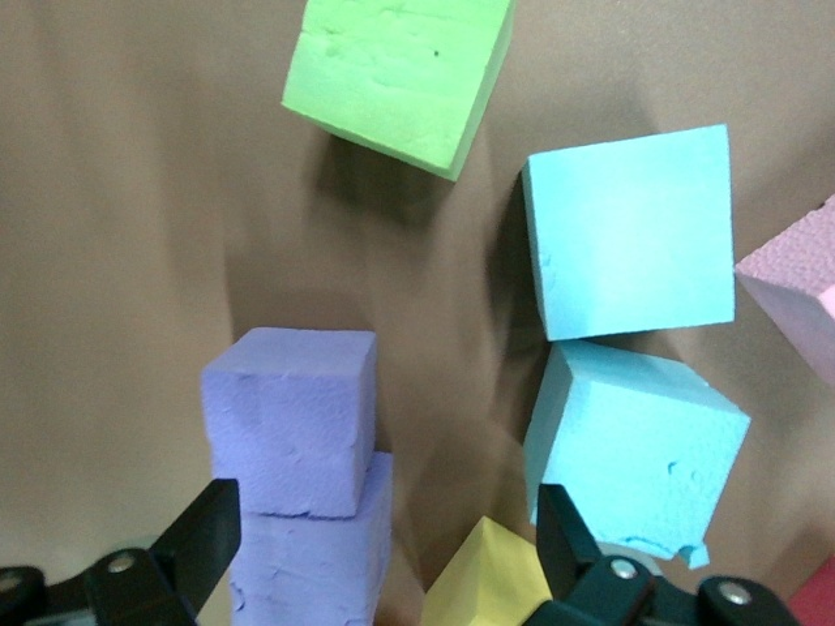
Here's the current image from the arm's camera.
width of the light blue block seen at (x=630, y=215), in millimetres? around 61 millimetres
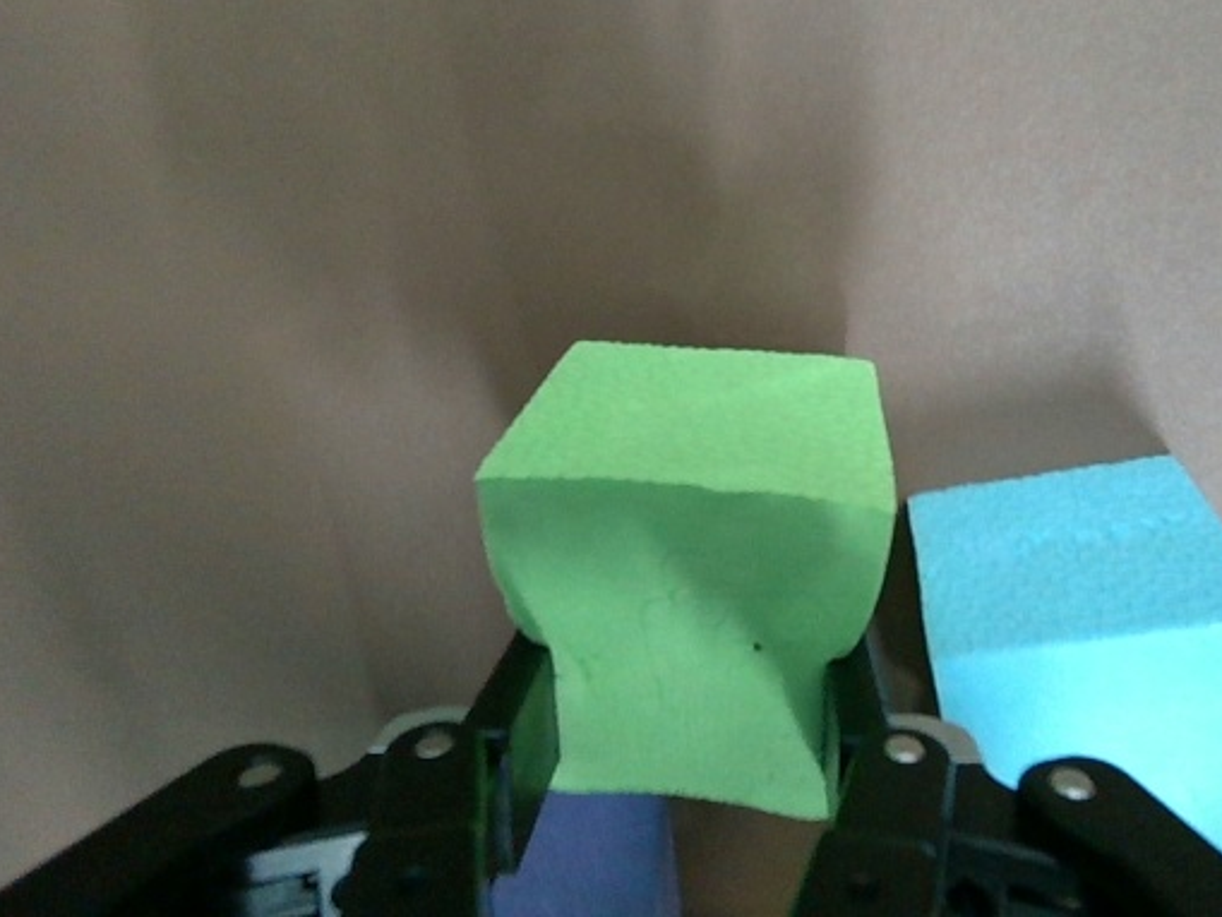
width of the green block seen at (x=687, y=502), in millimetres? around 58 millimetres
